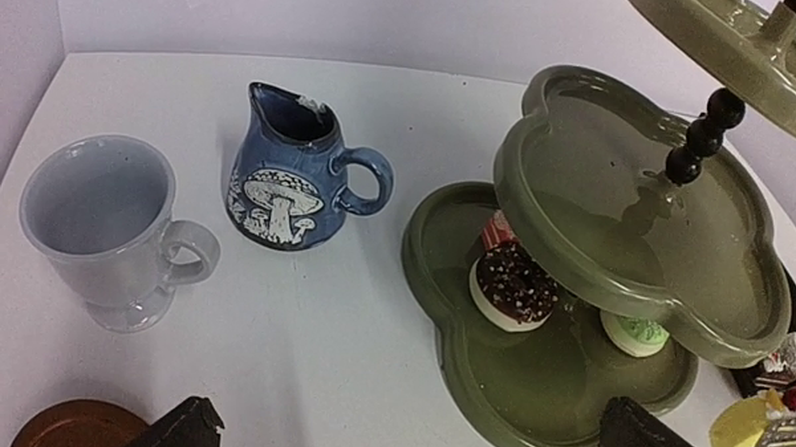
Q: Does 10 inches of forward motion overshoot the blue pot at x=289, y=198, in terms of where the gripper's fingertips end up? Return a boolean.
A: True
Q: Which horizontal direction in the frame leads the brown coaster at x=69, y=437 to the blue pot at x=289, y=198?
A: Right.
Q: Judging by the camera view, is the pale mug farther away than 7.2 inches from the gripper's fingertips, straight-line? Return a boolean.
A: True
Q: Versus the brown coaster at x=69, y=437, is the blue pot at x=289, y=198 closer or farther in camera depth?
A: Farther.
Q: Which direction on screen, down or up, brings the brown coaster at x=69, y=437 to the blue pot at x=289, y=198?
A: Up.
